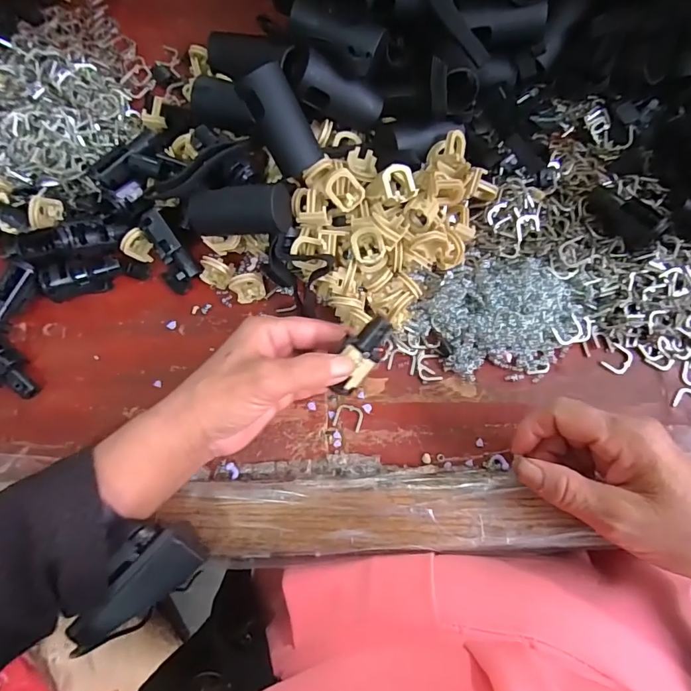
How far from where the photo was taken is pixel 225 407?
23.5 cm

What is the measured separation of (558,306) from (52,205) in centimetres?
37.2

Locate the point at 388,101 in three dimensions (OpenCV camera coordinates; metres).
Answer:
(0.032, -0.181, 0.329)

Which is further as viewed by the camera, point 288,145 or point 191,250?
point 191,250

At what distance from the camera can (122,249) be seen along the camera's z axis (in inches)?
12.59

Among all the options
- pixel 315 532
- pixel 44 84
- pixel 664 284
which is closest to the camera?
pixel 315 532

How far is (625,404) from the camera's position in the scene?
303 mm

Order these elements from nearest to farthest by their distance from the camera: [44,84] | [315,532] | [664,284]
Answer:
[315,532], [664,284], [44,84]

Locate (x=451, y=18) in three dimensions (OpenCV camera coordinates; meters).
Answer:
(0.069, -0.214, 0.290)

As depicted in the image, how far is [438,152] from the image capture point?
31.2 centimetres

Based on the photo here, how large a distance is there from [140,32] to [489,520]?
1.570ft

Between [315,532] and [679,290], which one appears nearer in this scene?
[315,532]

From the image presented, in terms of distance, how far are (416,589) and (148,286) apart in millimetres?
272

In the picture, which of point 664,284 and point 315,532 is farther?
point 664,284

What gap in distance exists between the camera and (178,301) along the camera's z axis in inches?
12.87

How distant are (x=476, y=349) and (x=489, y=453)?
7.0 centimetres

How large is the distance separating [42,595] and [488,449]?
256 millimetres

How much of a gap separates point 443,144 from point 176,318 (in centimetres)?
22.8

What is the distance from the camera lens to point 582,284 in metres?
0.307

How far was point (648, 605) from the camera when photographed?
9.56 inches

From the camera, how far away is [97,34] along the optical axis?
38.4 cm

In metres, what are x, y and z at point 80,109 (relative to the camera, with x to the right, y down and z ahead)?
(-0.207, -0.184, 0.346)

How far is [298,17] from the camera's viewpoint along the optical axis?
0.935 ft
